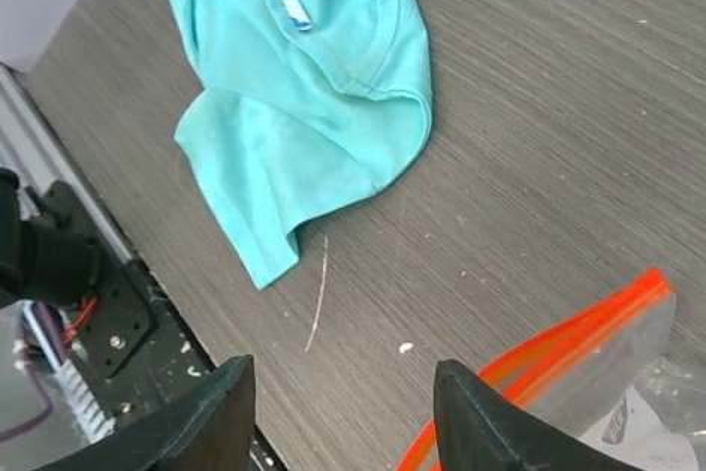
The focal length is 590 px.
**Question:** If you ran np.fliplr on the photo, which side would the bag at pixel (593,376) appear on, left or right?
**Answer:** Left.

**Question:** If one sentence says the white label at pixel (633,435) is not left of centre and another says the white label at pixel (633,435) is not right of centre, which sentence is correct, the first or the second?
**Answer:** The first.

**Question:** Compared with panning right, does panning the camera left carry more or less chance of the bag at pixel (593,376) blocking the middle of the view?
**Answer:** Less.

